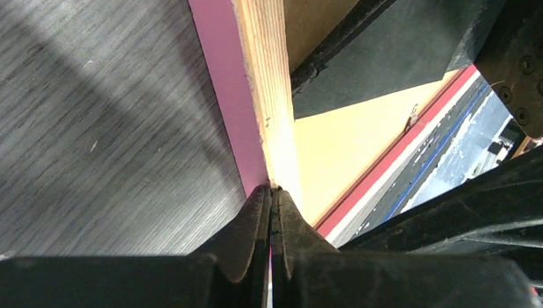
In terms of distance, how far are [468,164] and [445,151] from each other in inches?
11.57

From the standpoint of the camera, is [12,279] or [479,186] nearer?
[12,279]

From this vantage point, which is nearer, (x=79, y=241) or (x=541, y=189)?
(x=541, y=189)

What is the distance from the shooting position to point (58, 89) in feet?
0.284

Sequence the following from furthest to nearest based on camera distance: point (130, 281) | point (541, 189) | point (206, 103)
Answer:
1. point (206, 103)
2. point (541, 189)
3. point (130, 281)

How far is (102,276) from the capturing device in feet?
0.108

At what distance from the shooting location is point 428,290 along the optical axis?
0.032 metres

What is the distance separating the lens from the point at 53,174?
0.097m

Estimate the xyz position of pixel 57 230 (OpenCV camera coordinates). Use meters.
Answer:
(-0.060, 0.021, 0.106)

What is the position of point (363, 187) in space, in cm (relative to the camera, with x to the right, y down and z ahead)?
(6.2, 2.2, 25.5)

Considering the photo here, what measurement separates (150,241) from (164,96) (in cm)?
5.8

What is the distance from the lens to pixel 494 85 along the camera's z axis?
0.137 meters

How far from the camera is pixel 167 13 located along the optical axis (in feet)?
0.318

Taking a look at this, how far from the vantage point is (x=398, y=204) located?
1.410 feet

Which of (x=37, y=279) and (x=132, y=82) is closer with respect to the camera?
(x=37, y=279)

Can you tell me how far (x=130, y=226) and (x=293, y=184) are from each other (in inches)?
2.52

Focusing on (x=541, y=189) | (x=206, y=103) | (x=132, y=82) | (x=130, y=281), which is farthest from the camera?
(x=206, y=103)

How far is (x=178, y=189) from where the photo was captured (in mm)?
136

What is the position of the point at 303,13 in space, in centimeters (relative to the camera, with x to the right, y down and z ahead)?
(1.1, -4.7, 12.7)

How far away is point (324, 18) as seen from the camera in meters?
0.137

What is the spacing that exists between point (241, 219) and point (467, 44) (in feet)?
0.333
